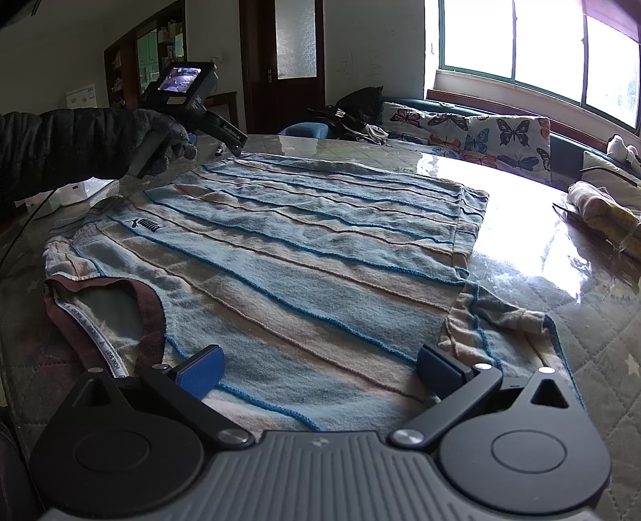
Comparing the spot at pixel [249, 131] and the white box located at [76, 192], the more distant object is the spot at pixel [249, 131].
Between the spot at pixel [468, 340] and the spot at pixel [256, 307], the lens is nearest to the spot at pixel [468, 340].
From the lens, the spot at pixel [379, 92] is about 168.9 centimetres away.
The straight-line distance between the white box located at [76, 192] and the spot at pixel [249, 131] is 251.3 centimetres.
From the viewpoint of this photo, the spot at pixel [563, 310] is 17.7 centimetres away.
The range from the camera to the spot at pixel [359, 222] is 28.5 centimetres.
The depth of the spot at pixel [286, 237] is 26.2 centimetres.
